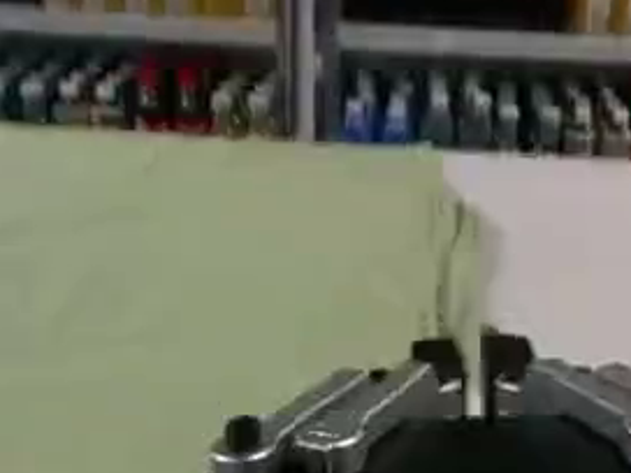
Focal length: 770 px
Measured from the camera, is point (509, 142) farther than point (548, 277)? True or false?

True

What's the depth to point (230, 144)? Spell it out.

Sixty-seven centimetres

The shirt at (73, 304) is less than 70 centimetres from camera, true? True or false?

True

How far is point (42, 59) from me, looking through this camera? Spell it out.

One hundred fifty-one centimetres

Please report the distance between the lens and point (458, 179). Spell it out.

Sixty-two centimetres

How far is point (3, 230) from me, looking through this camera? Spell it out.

Fifty-five centimetres

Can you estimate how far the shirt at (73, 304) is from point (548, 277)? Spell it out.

Twenty-nine centimetres

